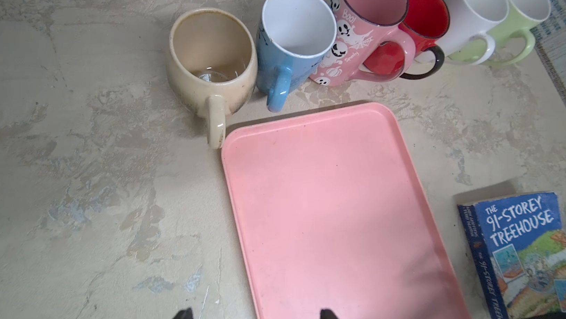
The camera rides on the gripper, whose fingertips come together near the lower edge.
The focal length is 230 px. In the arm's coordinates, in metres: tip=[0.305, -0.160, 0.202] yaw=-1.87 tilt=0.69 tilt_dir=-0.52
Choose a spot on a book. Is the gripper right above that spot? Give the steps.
Book: pixel (527, 270)
Where the gripper would land: (225, 246)
Error right in the image ≈ 0.411 m
Error up in the image ≈ -0.037 m
Image right, in the arm's axes = (cos(yaw), sin(yaw)) = (cos(-1.87), sin(-1.87)) = (-0.295, -0.956)
Image up, in the arm's axes = (-sin(yaw), cos(yaw)) = (0.956, -0.295)
Move = error right × image right + error up × image up = 0.411 × (-0.295, -0.956) + (-0.037) × (0.956, -0.295) = (-0.157, -0.382) m
New position = tip + move = (0.305, -0.160) + (-0.157, -0.382) = (0.148, -0.542) m
Length of the move = √((-0.157)² + (-0.382)²) = 0.413 m
Lined up (within 0.02 m)? 0.413 ≥ 0.02, so no
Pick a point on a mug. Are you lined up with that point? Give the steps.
Mug: pixel (212, 61)
Where the gripper would land: (225, 246)
Error right in the image ≈ -0.020 m
Error up in the image ≈ 0.221 m
Image right, in the arm's axes = (cos(yaw), sin(yaw)) = (cos(-1.87), sin(-1.87)) = (-0.295, -0.956)
Image up, in the arm's axes = (-sin(yaw), cos(yaw)) = (0.956, -0.295)
Move = error right × image right + error up × image up = -0.020 × (-0.295, -0.956) + 0.221 × (0.956, -0.295) = (0.217, -0.046) m
New position = tip + move = (0.305, -0.160) + (0.217, -0.046) = (0.522, -0.206) m
Length of the move = √(0.217² + (-0.046)²) = 0.222 m
Lined up (within 0.02 m)? 0.222 ≥ 0.02, so no
